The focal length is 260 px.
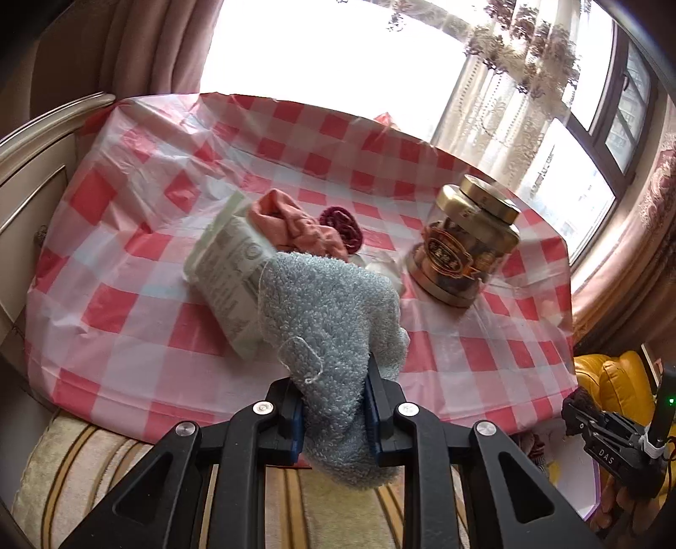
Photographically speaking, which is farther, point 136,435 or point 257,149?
point 257,149

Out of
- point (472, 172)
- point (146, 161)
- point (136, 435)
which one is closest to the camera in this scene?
point (136, 435)

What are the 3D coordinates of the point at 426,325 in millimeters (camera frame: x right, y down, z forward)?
(118, 43, 315)

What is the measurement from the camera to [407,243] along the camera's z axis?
1.511 feet

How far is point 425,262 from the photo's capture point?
0.352 metres

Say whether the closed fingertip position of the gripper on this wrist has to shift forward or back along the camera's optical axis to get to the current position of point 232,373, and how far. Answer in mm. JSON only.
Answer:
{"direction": "forward", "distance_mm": 75}

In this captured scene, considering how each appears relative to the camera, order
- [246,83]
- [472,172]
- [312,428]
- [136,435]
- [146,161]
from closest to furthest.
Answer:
[312,428] → [136,435] → [146,161] → [246,83] → [472,172]

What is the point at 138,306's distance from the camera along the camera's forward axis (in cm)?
21.5

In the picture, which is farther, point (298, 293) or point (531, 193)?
point (531, 193)

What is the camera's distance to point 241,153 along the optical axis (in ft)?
1.522

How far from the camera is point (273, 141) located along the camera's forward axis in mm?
492

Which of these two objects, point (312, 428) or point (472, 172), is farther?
point (472, 172)

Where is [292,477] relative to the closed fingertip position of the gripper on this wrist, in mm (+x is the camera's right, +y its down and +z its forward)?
(-29, 99, 20)

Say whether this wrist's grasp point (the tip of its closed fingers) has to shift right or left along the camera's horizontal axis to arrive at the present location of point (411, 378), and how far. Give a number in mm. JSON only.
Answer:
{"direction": "right", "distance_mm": 82}

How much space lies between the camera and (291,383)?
0.096m

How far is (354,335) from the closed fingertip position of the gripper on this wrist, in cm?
3.4

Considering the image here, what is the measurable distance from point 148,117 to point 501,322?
64.9 cm

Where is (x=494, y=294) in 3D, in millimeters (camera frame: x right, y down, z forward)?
(310, 5, 434)

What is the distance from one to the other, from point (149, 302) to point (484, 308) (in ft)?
1.560

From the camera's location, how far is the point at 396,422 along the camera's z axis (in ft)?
0.245

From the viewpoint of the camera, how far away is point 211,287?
21.3 cm

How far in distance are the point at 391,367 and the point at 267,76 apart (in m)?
0.674

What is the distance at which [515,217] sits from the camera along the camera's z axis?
11.11 inches

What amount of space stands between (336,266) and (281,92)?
612 mm

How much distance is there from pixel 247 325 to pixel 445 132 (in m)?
0.700

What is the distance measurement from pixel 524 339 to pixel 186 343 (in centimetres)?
49.6

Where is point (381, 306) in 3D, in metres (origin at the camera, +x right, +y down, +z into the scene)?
(0.021, 0.007, 0.113)
